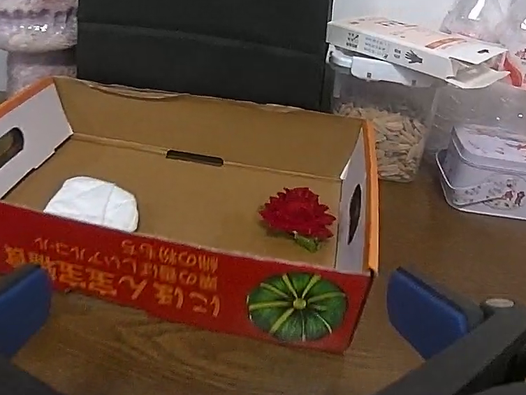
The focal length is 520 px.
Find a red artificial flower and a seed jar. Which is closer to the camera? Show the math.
Red artificial flower: pixel (297, 210), depth ≈ 39.3 cm
Seed jar: pixel (387, 126), depth ≈ 47.6 cm
Depths: 39.3 < 47.6
Closer to the camera: red artificial flower
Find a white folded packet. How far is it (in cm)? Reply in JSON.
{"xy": [94, 200], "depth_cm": 41.7}
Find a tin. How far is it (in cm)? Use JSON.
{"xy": [497, 170], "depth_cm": 43.3}
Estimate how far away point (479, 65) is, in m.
0.411
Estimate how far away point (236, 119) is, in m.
0.489
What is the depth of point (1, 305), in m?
0.101
